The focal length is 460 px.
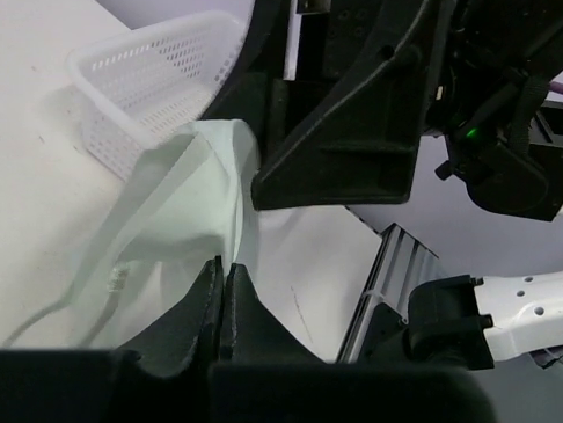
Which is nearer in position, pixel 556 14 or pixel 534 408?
pixel 556 14

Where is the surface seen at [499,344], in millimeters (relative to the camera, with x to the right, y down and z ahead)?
(189, 116, 405)

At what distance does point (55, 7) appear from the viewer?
0.625 meters

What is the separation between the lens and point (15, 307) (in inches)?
13.75

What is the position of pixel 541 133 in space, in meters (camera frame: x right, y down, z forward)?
(0.160, -0.048, 0.292)

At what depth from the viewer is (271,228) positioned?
22.96 inches

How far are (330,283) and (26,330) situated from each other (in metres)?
0.357

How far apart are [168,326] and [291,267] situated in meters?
0.474

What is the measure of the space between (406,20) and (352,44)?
4.2 cm

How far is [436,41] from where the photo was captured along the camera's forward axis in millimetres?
186

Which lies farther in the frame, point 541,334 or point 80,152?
point 80,152

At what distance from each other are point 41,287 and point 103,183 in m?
0.144

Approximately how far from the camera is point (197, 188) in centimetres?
16.8

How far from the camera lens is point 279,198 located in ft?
0.560

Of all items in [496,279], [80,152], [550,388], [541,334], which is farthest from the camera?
[550,388]

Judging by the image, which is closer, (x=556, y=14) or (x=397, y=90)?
(x=397, y=90)

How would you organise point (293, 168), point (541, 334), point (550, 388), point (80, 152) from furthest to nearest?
1. point (550, 388)
2. point (80, 152)
3. point (541, 334)
4. point (293, 168)

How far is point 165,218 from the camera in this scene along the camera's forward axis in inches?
6.55

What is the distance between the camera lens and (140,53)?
0.511 meters

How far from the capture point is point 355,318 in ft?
1.863

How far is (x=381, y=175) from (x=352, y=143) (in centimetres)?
2.6

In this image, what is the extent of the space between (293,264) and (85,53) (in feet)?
1.083

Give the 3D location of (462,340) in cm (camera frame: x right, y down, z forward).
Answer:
(16.1, 11.5, 41.3)
